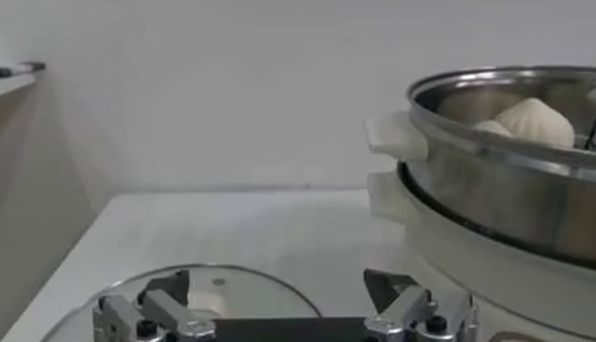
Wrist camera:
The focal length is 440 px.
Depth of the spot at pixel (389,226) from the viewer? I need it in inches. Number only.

24.3

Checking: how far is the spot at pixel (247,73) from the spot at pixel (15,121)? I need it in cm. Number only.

39.1

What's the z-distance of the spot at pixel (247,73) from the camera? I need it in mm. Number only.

652

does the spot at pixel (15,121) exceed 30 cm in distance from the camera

Yes

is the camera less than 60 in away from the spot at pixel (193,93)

Yes

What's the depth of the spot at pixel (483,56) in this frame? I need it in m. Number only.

0.650

